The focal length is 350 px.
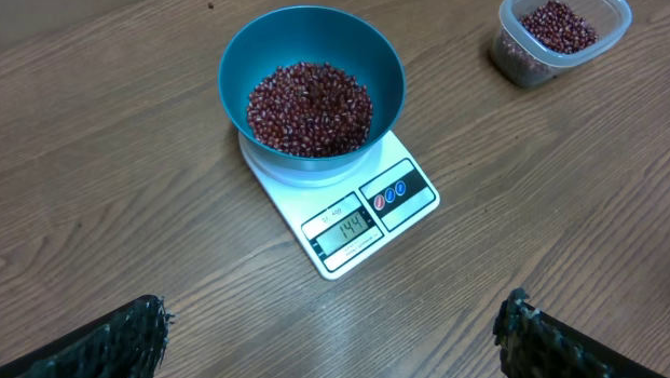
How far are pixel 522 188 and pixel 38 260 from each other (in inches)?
20.10

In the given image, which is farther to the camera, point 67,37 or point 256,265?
point 67,37

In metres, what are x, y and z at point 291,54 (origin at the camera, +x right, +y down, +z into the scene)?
(-0.046, -0.143, 0.374)

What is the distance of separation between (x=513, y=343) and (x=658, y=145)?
0.527 meters

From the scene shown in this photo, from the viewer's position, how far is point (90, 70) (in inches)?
16.23

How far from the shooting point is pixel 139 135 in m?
0.387

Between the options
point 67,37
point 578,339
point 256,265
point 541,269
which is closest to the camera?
point 578,339

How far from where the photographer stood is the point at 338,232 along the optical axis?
0.348 meters

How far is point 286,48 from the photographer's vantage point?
0.366m

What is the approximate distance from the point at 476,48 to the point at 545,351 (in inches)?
19.18

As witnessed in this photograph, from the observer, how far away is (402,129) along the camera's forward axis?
420mm

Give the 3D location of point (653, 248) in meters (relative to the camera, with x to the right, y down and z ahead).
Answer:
(0.364, 0.068, 0.394)

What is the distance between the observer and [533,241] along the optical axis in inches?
15.08

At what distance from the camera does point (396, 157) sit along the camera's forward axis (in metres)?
0.380

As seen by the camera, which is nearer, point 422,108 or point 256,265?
point 256,265

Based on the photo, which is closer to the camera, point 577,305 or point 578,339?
point 578,339

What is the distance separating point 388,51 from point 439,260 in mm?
216

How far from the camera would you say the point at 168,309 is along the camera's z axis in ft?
1.062

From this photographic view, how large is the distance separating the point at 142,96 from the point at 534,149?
472 millimetres

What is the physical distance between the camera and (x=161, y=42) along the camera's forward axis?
1.431 feet

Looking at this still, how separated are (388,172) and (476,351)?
0.196 m

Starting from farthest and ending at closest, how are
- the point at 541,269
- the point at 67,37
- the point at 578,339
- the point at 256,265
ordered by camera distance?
the point at 67,37, the point at 541,269, the point at 256,265, the point at 578,339

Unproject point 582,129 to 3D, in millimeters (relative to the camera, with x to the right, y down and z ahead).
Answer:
(318, -77, 447)
